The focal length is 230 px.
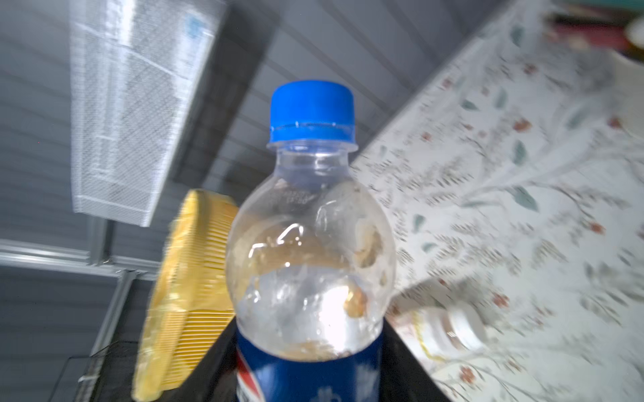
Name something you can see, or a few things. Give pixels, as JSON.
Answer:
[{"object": "clear blue-capped bottle", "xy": [310, 226]}]

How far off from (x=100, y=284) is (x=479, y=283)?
967 millimetres

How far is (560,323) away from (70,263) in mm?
1054

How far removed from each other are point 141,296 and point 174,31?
79.4 cm

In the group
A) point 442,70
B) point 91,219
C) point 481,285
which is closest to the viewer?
point 481,285

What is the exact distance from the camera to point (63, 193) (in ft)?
1.717

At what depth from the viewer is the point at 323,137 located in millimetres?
77

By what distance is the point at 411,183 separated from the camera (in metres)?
0.391

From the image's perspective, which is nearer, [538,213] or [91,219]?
[538,213]

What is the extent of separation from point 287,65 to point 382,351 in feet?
1.358

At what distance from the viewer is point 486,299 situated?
26.6 cm

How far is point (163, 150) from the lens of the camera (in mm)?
333

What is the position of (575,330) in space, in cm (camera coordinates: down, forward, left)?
(11.6, 20.8, -24.5)

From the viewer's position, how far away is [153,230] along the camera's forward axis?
0.663 meters

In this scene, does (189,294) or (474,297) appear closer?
(189,294)

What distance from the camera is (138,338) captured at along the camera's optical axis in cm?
67.6

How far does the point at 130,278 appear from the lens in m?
0.736

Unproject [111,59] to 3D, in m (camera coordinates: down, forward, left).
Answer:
(-0.143, 0.250, 0.221)
